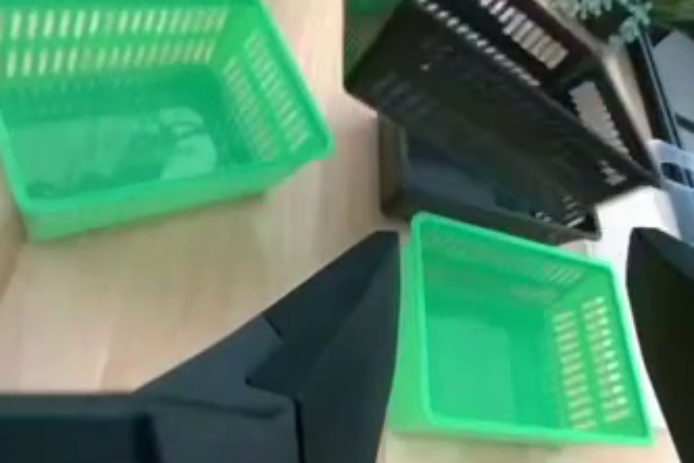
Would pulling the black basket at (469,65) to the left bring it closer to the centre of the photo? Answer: yes
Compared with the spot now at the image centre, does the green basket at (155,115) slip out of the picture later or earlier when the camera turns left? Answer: later
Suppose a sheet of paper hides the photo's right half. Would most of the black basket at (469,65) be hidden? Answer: yes
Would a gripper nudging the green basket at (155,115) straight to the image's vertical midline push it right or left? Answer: right
